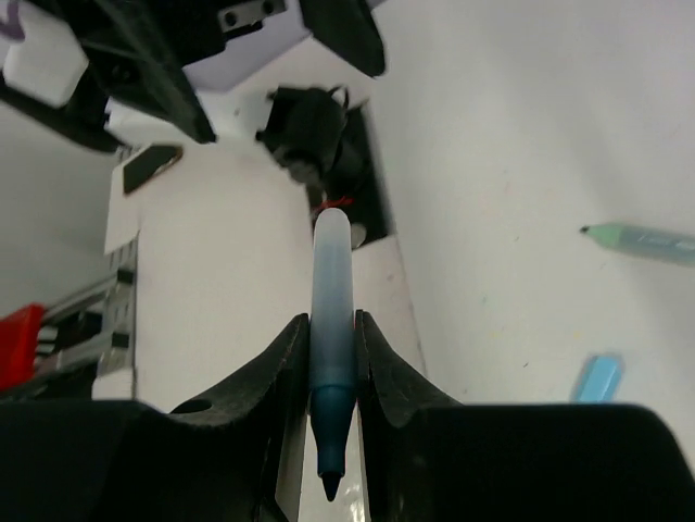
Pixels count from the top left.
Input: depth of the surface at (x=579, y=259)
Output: 15.0 inches from the camera.
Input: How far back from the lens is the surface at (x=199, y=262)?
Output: Estimated at 26.7 inches.
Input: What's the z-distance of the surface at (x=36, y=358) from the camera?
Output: The surface at (x=36, y=358) sits about 33.0 inches away.
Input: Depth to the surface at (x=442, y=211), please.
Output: That's 18.4 inches.
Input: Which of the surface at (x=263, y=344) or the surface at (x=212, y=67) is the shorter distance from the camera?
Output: The surface at (x=263, y=344) is nearer.
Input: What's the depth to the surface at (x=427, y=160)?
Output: Looks like 19.6 inches.
